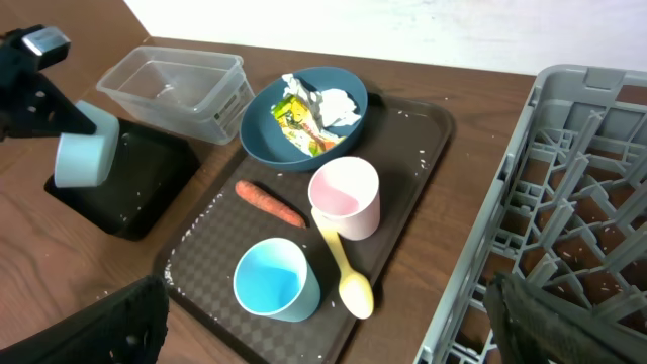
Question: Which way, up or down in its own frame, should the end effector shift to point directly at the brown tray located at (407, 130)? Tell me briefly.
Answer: Shift down.

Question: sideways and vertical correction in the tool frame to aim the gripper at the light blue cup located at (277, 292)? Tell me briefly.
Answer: Move the gripper 1.9 in left and 7.5 in down.

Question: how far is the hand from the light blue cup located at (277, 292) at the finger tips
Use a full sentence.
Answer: Measured from the fingertips, the light blue cup located at (277, 292) is 11.2 in away.

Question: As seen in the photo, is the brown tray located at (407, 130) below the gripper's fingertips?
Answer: No.

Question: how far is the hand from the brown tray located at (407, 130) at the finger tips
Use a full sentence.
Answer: Measured from the fingertips, the brown tray located at (407, 130) is 16.4 in away.

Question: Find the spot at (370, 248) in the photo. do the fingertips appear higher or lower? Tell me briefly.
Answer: In the photo, the fingertips appear lower than the spot at (370, 248).

